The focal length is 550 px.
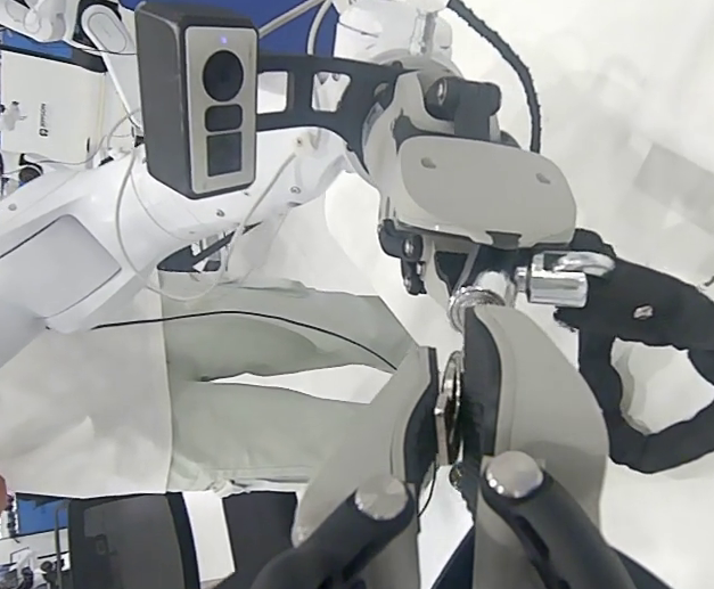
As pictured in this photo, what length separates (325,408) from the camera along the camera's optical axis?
1.012 m

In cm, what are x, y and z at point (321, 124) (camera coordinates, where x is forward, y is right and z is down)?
(29.0, -1.4, -8.4)

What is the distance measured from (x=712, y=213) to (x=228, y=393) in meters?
0.787

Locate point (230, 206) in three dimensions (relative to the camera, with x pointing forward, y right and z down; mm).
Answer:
(413, -85, -61)

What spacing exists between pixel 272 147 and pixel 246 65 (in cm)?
14.2

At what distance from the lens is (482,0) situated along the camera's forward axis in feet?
1.618

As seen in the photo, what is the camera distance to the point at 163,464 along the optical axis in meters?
0.854

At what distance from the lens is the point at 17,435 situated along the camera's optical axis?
74.7 cm

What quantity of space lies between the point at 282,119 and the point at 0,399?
66.8cm

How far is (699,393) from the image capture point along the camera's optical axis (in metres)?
0.302

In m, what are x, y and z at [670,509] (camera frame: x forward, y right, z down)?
(0.310, 0.197, 0.134)

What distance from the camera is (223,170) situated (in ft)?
0.793

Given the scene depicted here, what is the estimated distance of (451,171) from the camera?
187 mm

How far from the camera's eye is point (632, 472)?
0.334 metres

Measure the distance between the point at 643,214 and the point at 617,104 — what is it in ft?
0.265

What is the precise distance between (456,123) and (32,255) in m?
0.371

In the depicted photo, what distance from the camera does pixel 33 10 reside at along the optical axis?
2.044m

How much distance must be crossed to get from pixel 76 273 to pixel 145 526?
1.304 meters
